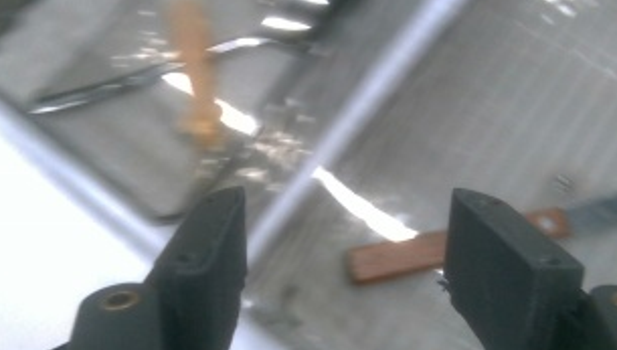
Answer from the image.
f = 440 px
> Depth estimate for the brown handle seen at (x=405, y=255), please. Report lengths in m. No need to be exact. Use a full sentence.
In this image, the depth of the brown handle seen at (x=405, y=255) is roughly 0.19 m.
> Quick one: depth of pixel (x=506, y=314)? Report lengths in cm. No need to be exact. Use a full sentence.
The camera is separated from pixel (x=506, y=314) by 7 cm.
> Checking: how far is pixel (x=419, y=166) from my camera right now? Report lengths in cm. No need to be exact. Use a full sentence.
The camera sees pixel (x=419, y=166) at a depth of 22 cm.
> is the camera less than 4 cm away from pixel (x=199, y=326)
No.
